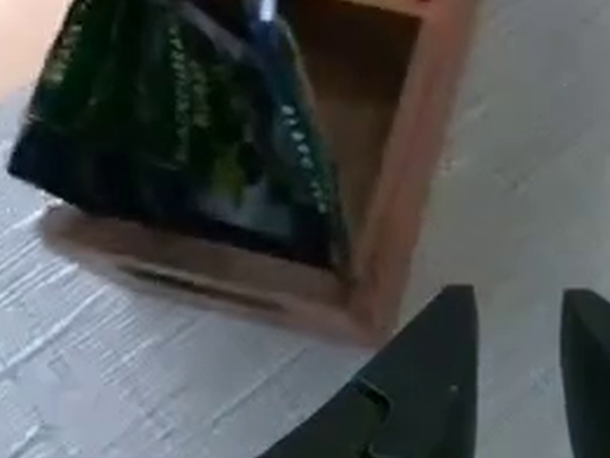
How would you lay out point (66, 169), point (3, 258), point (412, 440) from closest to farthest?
point (412, 440) < point (66, 169) < point (3, 258)

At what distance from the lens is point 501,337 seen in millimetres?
215

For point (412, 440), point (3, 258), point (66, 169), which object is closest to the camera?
point (412, 440)

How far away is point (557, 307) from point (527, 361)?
0.02m

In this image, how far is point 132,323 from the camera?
23.6cm

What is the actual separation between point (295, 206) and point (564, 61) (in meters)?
0.11

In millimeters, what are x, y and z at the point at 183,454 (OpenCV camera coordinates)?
(-32, 62, 223)

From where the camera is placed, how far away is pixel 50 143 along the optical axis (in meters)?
0.17

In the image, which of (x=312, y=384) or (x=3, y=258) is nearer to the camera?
(x=312, y=384)

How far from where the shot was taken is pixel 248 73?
18.9 cm

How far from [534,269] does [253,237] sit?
89 millimetres

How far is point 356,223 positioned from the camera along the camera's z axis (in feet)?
0.74

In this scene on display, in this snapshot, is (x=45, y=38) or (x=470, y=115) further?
(x=45, y=38)

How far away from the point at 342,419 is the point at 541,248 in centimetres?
16.7

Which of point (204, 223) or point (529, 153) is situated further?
point (529, 153)

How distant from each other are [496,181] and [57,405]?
0.467 feet

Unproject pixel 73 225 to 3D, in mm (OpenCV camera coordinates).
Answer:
(-49, -1, 178)

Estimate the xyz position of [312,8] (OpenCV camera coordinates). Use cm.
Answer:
(0.2, -5.9, 20.5)

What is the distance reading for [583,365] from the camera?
88mm

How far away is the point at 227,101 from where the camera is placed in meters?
0.18

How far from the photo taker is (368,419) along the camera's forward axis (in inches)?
2.66

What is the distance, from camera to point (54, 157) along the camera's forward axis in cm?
16.8

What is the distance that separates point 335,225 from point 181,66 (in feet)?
0.17
